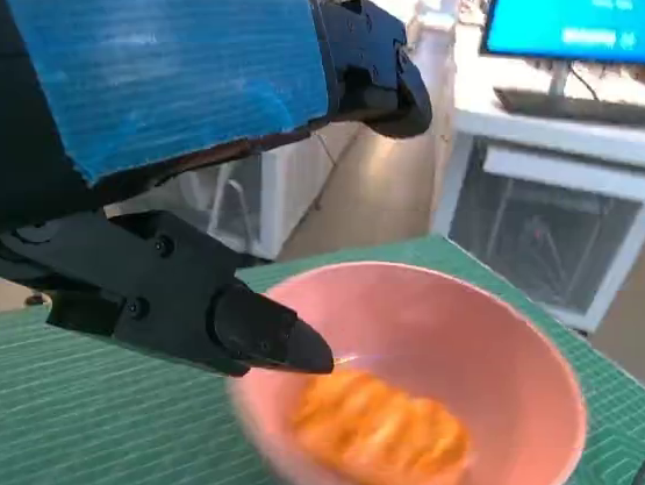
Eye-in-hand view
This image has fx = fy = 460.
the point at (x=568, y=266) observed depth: 121.5 cm
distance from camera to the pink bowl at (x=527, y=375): 28.6 cm
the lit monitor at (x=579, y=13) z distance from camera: 87.8 cm
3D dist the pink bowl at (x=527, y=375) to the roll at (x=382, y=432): 11.3 cm
